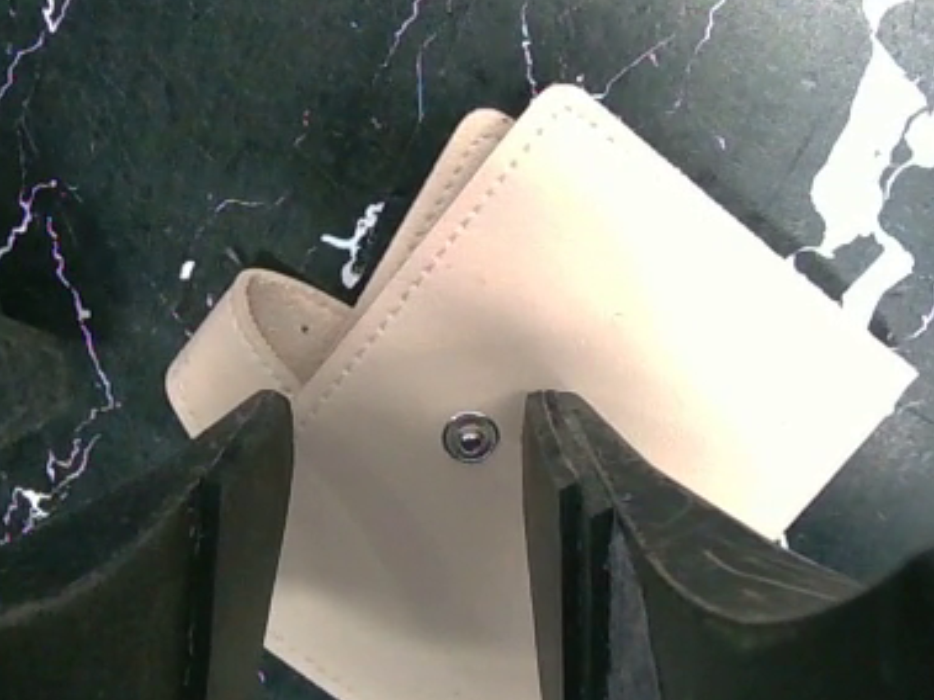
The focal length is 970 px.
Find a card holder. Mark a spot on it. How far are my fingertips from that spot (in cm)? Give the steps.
Where the fingertips would meet: pixel (404, 409), depth ~ 14.9 cm
Card holder: pixel (558, 260), depth ~ 14.6 cm
Ahead = object depth - fingertip depth = 14.6 - 14.9 = -0.3 cm
Right of the fingertips ~ 2.3 cm
Down from the fingertips ~ -2.3 cm
Total distance = sqrt(ahead**2 + right**2 + down**2) = sqrt((-0.3)**2 + 2.3**2 + (-2.3)**2) = 3.3 cm
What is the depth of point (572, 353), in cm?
14.8
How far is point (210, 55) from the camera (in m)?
0.16
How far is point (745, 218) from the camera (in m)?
0.15
